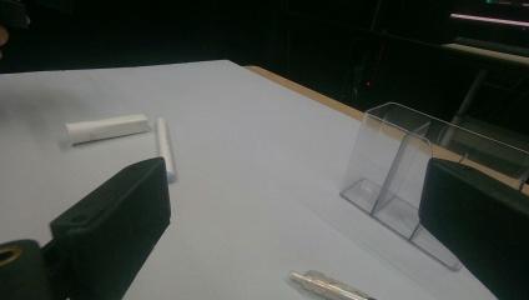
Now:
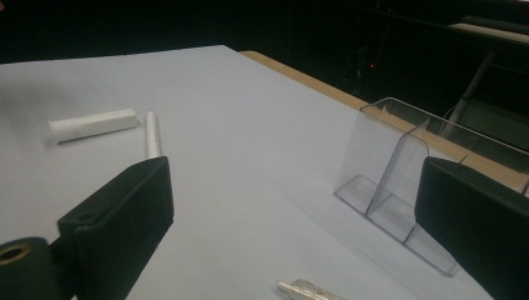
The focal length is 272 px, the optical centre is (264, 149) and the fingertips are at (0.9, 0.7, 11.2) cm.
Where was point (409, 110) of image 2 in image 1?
[411, 114]
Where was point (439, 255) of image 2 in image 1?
[444, 251]
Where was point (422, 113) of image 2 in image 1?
[422, 115]
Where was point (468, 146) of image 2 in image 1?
[464, 155]
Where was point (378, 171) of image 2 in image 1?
[381, 175]
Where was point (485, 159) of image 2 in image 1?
[480, 165]
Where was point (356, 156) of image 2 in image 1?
[360, 161]
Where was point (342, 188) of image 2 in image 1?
[347, 189]
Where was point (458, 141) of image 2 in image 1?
[455, 151]
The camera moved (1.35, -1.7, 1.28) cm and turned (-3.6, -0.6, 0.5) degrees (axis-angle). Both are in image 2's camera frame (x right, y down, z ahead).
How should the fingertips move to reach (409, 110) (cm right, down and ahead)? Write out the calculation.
Match in image 1: (411, 114)
Lens distortion: small
Without the rotation = (411, 114) rotated by (3.6, 0.6, -0.5) degrees = (416, 95)
Parallax in y = 95 − 110 = -15 px
Pixels from centre = 95 − 149 = -54 px
Depth = (focal length × move down − pixels from centre × move ahead) / parallax = (272 × (-1.7) − (-54) × 1.28) / (-15) = (-462.4 − (-69.12)) / (-15) = -393.28 / (-15) = 26.2 cm
Right of the camera = (x − centre x) × depth / focal length = (409 − 264) × 26.2 / 272 = 14.0 cm
Down from the camera = (y − centre y) × depth / focal length = (110 − 149) × 26.2 / 272 = -3.8 cm
From the fingertips = (right, down, depth) − fingertips = (14.0, -3.8, 26.2) − (0.9, 0.7, 11.2) = (13.1, -4.5, 15.0) cm
If I closed now, would that point be between the fingertips? no
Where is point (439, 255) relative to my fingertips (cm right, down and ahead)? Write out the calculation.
Match in image 1: (444, 251)
Lens distortion: small
Without the rotation = (444, 251) rotated by (3.6, 0.6, -0.5) degrees = (445, 231)
Parallax in y = 231 − 255 = -24 px
Pixels from centre = 231 − 149 = 82 px
Depth = (focal length × move down − pixels from centre × move ahead) / parallax = (272 × (-1.7) − 82 × 1.28) / (-24) = (-462.4 − 104.96) / (-24) = -567.36 / (-24) = 23.6 cm
Right of the camera ≈ 15.4 cm
Down from the camera ≈ 9.3 cm
From the fingertips = (right, down, depth) − fingertips = (15.4, 9.3, 23.6) − (0.9, 0.7, 11.2) = (14.5, 8.6, 12.4) cm
If I closed now, would that point be between the fingertips? no
